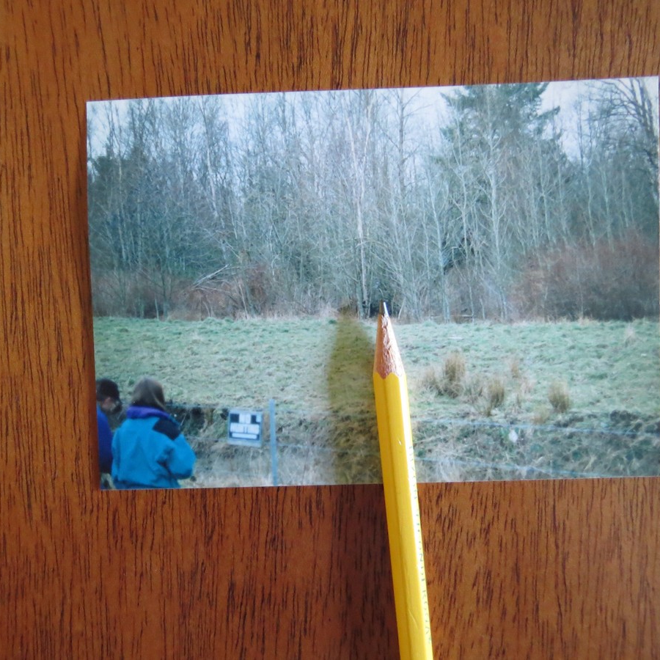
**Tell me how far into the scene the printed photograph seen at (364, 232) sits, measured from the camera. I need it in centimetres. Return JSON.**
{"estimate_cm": 17.6}

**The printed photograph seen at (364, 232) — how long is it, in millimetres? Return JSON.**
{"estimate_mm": 127}

